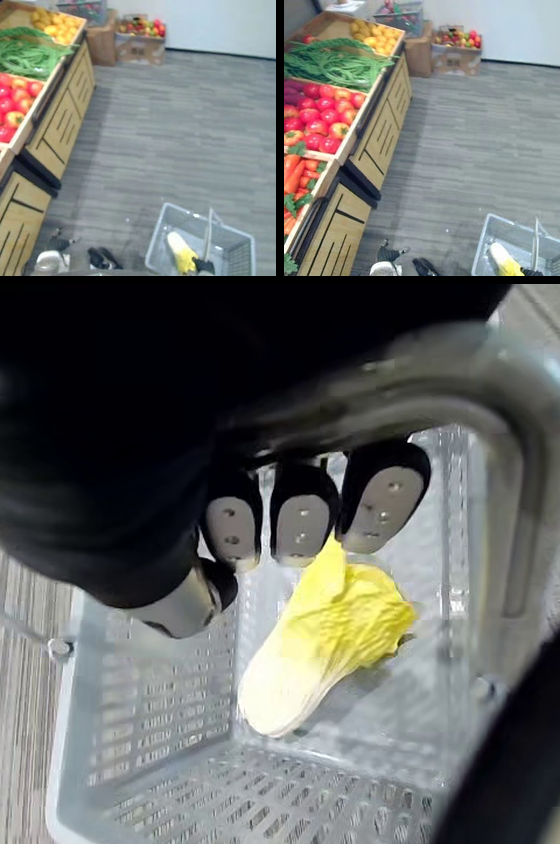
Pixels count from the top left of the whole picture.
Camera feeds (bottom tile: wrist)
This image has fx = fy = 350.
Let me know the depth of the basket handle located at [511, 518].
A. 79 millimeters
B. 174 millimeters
A. 79 millimeters
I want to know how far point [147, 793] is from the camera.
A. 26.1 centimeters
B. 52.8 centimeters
A. 26.1 centimeters
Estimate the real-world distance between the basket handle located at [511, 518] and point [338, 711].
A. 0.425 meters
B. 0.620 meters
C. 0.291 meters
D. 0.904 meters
C. 0.291 meters
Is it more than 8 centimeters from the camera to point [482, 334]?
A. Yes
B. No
B. No
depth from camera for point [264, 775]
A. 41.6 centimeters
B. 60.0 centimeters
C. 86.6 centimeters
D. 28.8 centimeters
D. 28.8 centimeters
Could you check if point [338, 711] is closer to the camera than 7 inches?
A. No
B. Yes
A. No
